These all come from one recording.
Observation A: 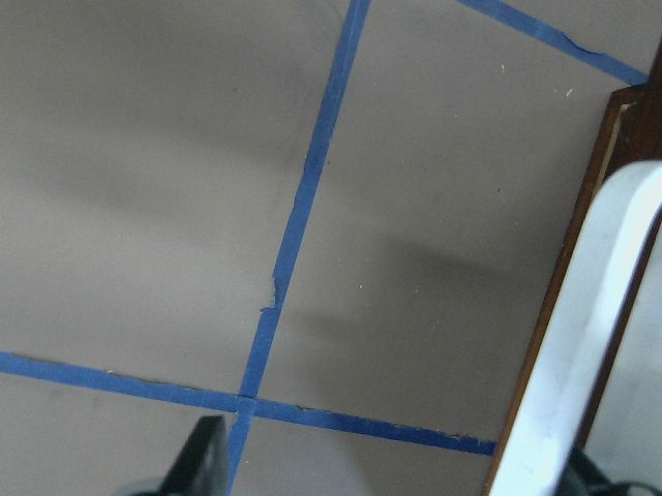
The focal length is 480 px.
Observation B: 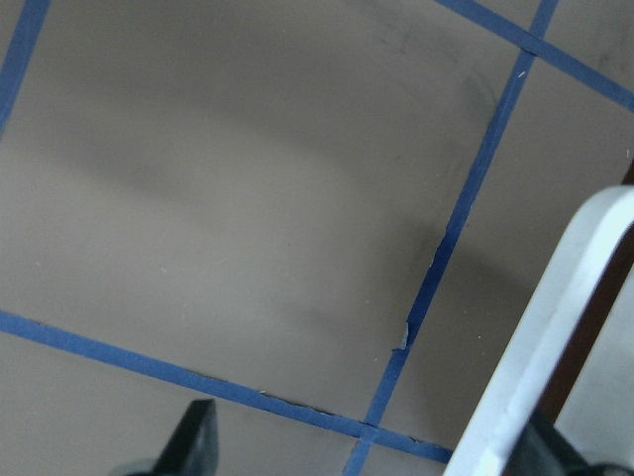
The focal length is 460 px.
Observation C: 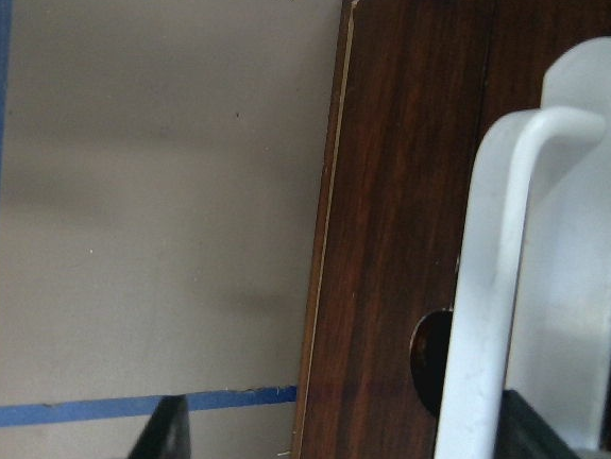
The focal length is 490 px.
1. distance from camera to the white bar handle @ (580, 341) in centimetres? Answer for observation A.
About 14.9 cm
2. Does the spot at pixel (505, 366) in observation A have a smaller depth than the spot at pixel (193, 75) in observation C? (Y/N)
N
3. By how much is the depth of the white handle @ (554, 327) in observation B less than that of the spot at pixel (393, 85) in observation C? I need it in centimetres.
8.7 cm
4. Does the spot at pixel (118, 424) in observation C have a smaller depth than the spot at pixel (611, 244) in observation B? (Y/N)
N
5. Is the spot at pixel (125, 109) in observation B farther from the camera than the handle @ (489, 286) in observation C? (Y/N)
Y
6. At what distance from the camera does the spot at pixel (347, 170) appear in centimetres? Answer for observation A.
About 25.2 cm
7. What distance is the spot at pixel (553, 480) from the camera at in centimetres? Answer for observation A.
About 12.2 cm
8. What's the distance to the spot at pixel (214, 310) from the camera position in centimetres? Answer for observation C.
About 26.1 cm
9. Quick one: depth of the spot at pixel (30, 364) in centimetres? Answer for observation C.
About 22.6 cm
